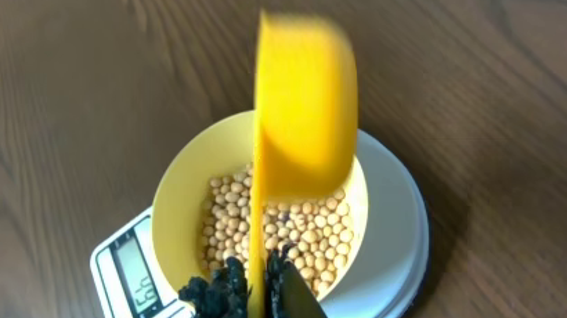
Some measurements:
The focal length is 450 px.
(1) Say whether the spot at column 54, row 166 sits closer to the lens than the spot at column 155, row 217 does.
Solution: nope
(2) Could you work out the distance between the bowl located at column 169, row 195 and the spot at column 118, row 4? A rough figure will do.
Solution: about 32 centimetres
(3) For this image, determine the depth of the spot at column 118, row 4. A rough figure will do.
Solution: about 48 centimetres
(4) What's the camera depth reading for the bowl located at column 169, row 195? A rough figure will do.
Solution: about 26 centimetres
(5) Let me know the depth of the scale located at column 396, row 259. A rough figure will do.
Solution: about 25 centimetres
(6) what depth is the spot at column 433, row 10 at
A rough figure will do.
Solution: about 37 centimetres
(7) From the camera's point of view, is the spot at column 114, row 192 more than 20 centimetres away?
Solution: yep
